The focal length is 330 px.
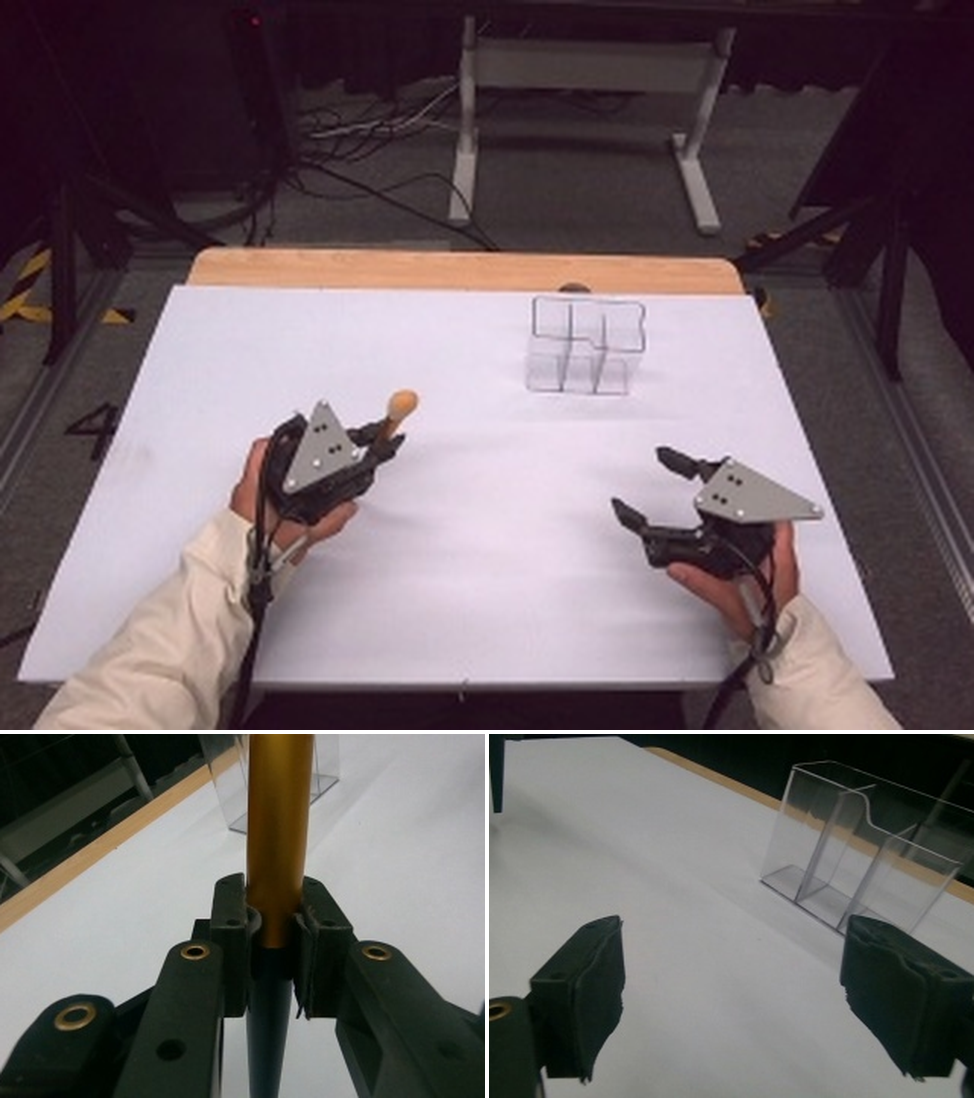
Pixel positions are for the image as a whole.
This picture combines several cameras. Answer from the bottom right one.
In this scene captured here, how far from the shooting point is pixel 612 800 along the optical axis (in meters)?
0.379

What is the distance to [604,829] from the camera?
0.323m

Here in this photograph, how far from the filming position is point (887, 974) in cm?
8.0

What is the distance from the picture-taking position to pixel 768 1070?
6.60 inches

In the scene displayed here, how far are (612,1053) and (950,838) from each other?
0.855 ft

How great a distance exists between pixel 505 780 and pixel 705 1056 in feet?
1.283

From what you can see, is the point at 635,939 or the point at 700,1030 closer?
the point at 700,1030

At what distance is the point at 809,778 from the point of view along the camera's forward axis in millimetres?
237

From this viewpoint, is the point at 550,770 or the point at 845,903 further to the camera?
the point at 550,770

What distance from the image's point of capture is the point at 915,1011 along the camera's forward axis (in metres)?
0.071

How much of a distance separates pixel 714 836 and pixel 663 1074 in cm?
26.3

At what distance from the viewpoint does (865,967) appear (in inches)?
3.45

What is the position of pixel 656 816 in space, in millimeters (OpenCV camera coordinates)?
(-86, -113, 368)

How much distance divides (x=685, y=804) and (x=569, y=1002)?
389mm

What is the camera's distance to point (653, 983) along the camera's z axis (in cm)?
19.2

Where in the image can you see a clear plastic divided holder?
[868,848]

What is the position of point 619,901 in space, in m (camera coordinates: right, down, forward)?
(-0.084, -0.011, 0.242)

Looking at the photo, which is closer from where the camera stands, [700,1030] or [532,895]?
[700,1030]
